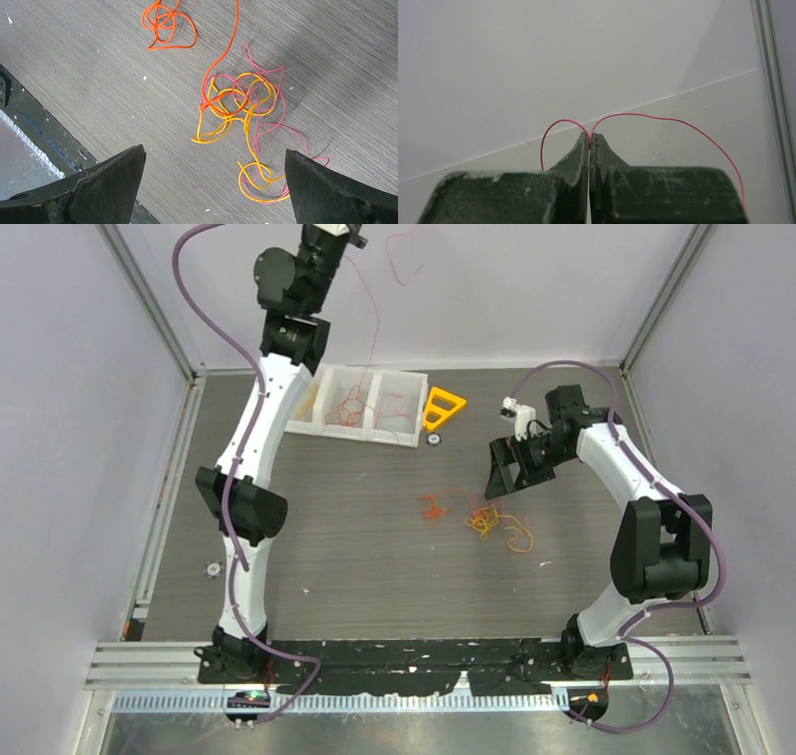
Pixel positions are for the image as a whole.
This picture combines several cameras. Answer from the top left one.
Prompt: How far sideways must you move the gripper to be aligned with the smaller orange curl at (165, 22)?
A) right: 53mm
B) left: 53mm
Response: B

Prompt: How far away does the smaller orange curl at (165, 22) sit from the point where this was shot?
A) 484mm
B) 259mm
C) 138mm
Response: B

